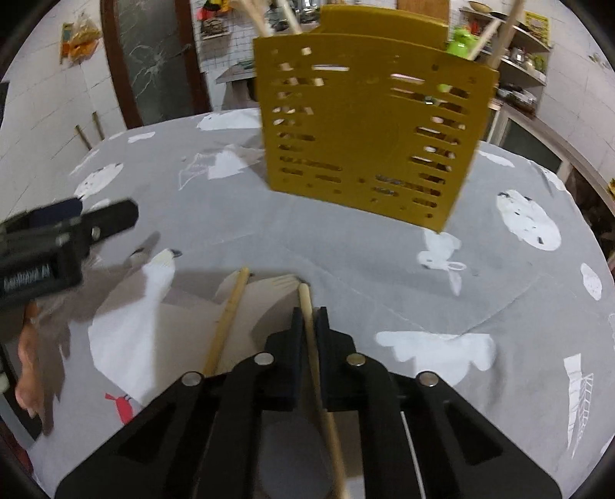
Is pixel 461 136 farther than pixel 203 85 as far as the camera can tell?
No

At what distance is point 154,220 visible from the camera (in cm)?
18.1

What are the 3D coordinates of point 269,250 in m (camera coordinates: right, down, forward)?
(-0.026, -0.001, 0.156)

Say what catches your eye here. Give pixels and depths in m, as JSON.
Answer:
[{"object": "grey patterned worktop", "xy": [346, 261], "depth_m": 0.149}, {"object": "yellow slotted holder", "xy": [369, 130], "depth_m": 0.131}, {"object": "wooden chopstick", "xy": [308, 307], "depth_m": 0.126}]

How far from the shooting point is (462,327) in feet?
0.380

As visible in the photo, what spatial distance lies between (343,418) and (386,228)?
0.129m

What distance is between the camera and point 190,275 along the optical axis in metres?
0.146

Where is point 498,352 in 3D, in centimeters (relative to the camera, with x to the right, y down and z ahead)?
(11.8, 6.2, 10.2)

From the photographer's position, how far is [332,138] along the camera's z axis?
14.5 cm

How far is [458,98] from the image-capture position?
0.091 m

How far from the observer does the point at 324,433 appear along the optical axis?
0.088 metres

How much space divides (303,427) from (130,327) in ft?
0.409

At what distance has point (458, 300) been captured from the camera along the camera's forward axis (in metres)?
0.127

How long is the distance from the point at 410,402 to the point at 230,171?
0.234 meters

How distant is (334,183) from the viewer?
0.172m

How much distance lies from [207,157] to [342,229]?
0.183 metres

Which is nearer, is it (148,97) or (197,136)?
(197,136)

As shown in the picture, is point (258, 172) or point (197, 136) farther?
point (197, 136)
